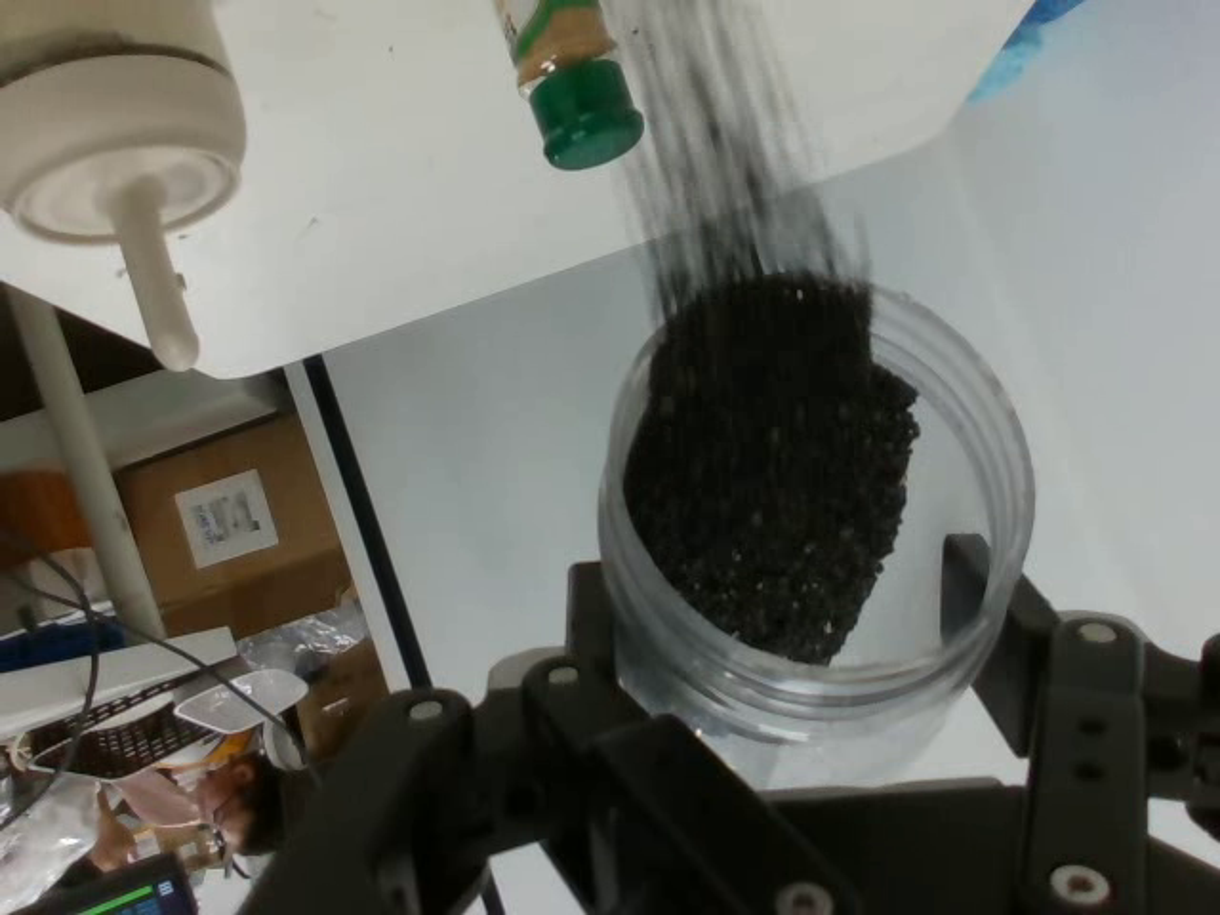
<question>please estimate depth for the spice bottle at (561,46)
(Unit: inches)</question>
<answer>About 15.1 in.</answer>
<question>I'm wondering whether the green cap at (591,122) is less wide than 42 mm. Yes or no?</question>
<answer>yes</answer>
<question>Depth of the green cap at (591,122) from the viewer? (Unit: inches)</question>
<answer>15.0 in from the camera.</answer>
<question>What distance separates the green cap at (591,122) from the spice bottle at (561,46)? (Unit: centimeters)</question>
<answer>2.8 cm</answer>
